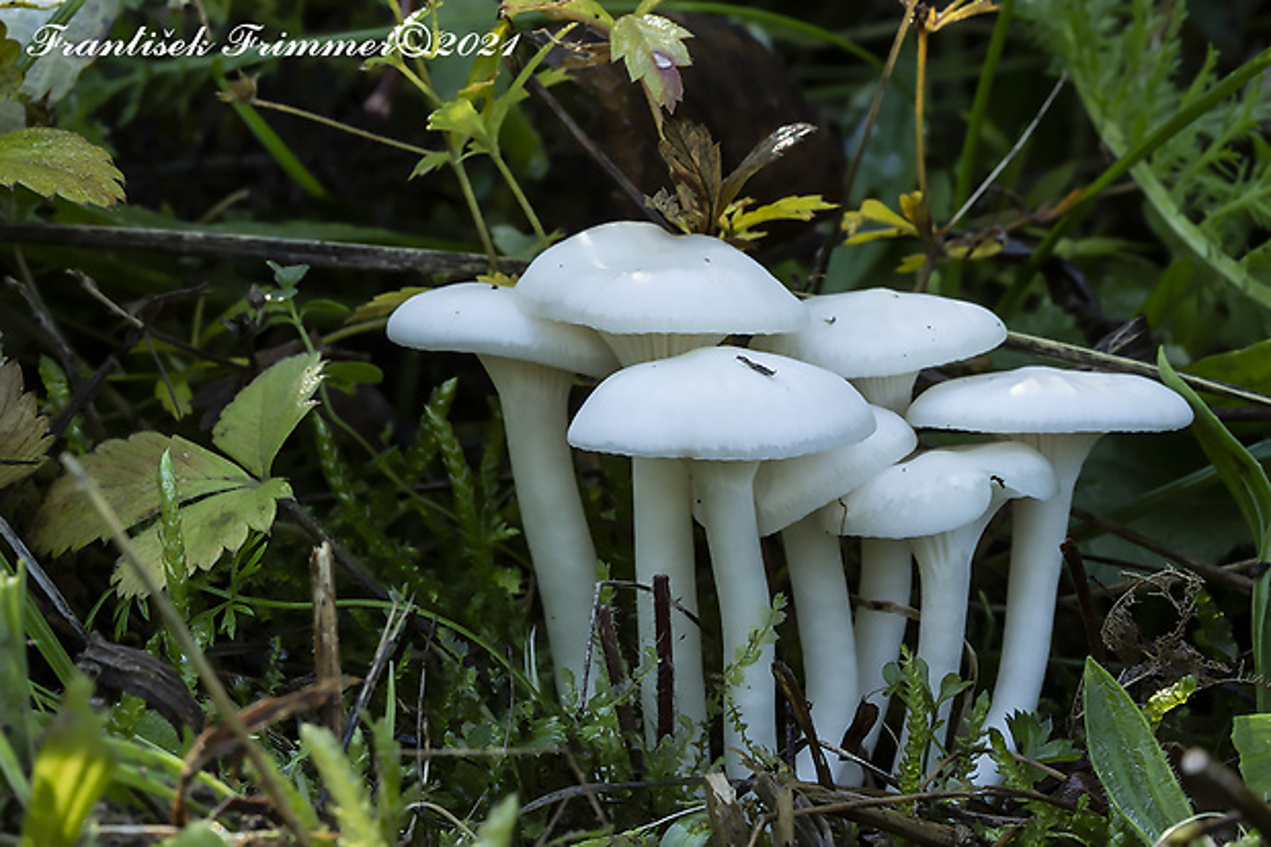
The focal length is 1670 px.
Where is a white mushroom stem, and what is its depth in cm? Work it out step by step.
Position in the image: (550, 507)
Opposite edges: (525, 364), (579, 683)
Apparent size = √((579 − 525)² + (683 − 364)²) = 324 px
Actual size ≈ 3.4 cm
Distance from the camera = focal length × actual size / apparent size = 1670 × 3.4 / 324 = 17.5 cm
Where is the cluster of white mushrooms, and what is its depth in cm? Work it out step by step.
Position in the image: (782, 462)
Opposite edges: (388, 327), (1058, 560)
Apparent size = √((1058 − 388)² + (560 − 327)²) = 709 px
Actual size ≈ 6.9 cm
Distance from the camera = focal length × actual size / apparent size = 1670 × 6.9 / 709 = 16.3 cm
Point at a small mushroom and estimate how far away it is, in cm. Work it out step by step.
Position in the image: (722, 474)
Opposite edges: (710, 347), (759, 749)
Apparent size = √((759 − 710)² + (749 − 347)²) = 405 px
Actual size ≈ 3.6 cm
Distance from the camera = focal length × actual size / apparent size = 1670 × 3.6 / 405 = 14.8 cm
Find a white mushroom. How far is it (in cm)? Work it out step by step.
Position in the image: (661, 325)
Opposite edges: (644, 222), (681, 710)
Apparent size = √((681 − 644)² + (710 − 222)²) = 489 px
Actual size ≈ 4.7 cm
Distance from the camera = focal length × actual size / apparent size = 1670 × 4.7 / 489 = 16.1 cm
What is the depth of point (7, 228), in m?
0.193
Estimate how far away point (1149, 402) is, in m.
0.157
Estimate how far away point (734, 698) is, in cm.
16.5
